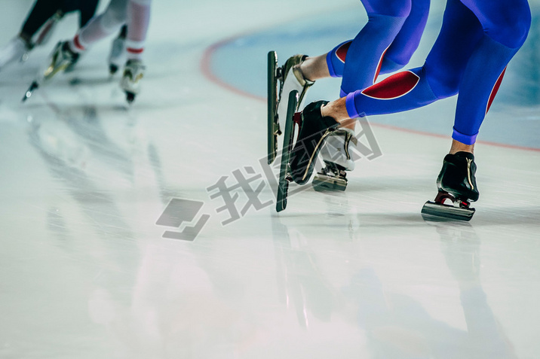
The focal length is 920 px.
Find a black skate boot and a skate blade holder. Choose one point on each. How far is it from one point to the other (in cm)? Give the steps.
Black skate boot: at (310, 141), depth ≈ 312.9 cm
Skate blade holder: at (446, 209), depth ≈ 301.1 cm
Offset across the image ≈ 49.9 cm
Depth offset = 312.9 - 301.1 = 11.8 cm
Distance = sqrt(offset across the image^2 + depth offset^2) = sqrt(49.9^2 + 11.8^2) = 51.3 cm
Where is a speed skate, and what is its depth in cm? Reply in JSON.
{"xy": [287, 151], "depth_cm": 312.3}
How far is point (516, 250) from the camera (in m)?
2.723
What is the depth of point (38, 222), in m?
2.904
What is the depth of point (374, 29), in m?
3.163
